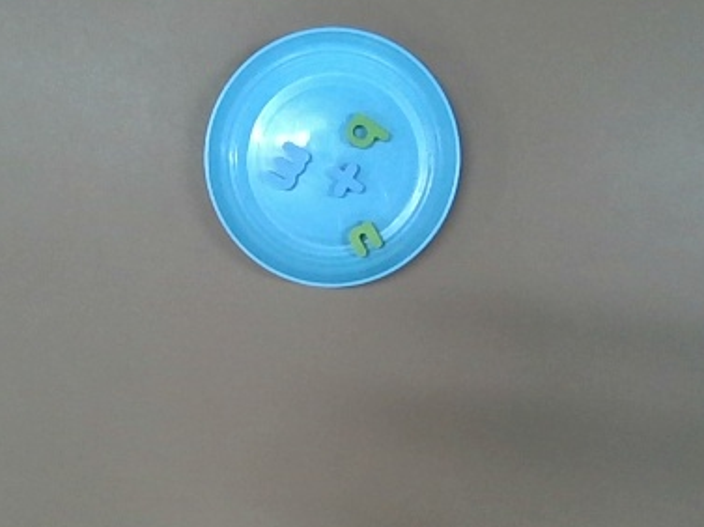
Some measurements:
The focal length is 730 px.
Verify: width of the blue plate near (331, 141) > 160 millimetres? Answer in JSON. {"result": true}
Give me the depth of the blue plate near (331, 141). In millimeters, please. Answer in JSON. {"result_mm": 578}
